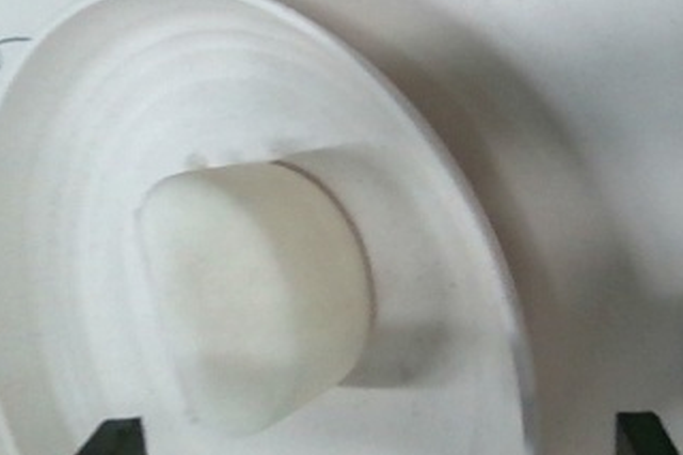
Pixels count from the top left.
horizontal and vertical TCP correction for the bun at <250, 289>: Left: 3.0 centimeters, up: 2.3 centimeters
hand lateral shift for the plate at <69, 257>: Left: 11.0 centimeters
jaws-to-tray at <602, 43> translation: Right: 4.6 centimeters, up: 7.6 centimeters, forward: 2.0 centimeters
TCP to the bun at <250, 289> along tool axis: 2.1 centimeters
